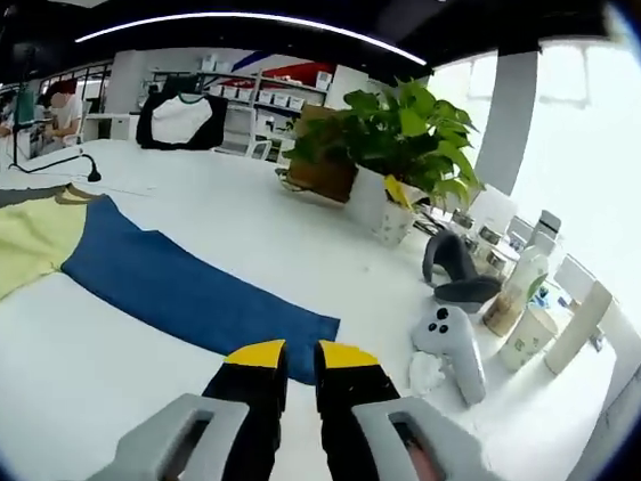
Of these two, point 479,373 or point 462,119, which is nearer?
point 479,373

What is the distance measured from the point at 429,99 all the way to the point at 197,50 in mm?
5900

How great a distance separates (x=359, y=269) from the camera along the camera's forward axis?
37.2 cm

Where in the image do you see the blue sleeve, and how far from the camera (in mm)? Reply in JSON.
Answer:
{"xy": [191, 291], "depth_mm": 218}

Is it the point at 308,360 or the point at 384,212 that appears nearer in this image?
the point at 308,360

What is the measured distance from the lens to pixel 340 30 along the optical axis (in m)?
2.456

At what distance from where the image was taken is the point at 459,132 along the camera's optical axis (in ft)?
1.255

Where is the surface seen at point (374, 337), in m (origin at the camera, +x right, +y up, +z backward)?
(0.061, -0.107, -0.245)

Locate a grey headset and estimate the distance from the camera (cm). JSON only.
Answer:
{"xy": [453, 269], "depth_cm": 40.3}

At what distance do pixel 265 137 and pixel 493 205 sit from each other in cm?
255.5

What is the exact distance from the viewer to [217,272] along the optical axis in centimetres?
25.8

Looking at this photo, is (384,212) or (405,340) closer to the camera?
(405,340)

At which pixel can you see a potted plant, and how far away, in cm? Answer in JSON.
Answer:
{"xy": [396, 148], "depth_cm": 42.6}

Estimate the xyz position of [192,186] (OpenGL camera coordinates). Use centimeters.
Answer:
(-29.2, 12.4, -48.5)

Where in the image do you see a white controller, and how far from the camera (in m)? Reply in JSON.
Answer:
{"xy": [451, 342], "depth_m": 0.212}

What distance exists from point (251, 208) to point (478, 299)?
0.434m

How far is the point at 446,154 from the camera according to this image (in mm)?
391

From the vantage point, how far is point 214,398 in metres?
0.060

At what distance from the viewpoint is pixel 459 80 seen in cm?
235.6

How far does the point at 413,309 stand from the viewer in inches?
12.26

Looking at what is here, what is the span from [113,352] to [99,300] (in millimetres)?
67
